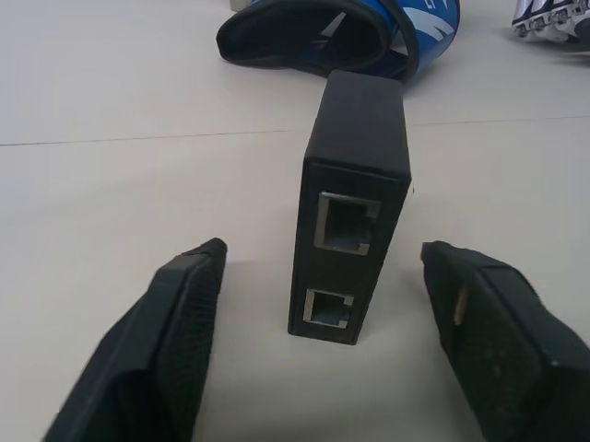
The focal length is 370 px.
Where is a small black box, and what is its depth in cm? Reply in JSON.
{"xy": [355, 180], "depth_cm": 6.8}
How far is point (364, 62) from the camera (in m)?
0.211
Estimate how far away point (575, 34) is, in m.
0.256
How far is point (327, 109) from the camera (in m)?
0.088
